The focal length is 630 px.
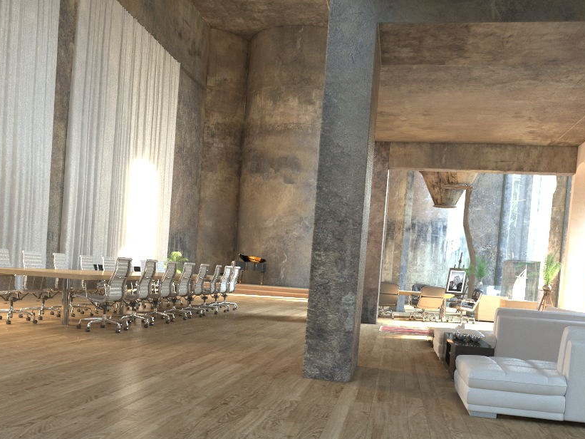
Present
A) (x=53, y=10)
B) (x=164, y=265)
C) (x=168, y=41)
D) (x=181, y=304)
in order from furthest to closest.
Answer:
(x=168, y=41) > (x=164, y=265) > (x=53, y=10) > (x=181, y=304)

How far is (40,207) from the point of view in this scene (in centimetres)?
1550

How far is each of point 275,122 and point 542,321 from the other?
21403mm

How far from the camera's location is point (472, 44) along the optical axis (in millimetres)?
6320

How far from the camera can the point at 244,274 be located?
2818 centimetres

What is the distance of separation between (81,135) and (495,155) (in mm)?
10902

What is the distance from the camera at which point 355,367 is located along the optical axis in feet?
21.3

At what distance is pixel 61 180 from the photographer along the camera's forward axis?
16744 millimetres

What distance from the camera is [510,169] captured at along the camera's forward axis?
13.1 metres

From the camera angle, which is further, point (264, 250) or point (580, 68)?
point (264, 250)

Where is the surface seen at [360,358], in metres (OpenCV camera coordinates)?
(0.81, 1.66, 7.40)

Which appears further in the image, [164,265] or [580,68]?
[164,265]

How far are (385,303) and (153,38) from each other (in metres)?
12.8

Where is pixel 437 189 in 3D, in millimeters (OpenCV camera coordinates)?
(4985, -979, 22207)

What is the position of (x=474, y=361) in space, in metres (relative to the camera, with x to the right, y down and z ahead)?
(1.46, 1.14, 4.97)

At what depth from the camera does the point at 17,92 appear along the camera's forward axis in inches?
570

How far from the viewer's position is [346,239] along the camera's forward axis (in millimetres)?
5804

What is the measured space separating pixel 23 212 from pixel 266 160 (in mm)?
14431

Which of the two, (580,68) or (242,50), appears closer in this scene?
(580,68)

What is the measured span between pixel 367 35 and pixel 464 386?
322cm

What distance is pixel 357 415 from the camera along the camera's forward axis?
4.29 meters

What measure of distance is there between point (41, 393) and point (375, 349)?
5.21m

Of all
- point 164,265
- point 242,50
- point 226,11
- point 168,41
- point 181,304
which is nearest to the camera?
point 181,304
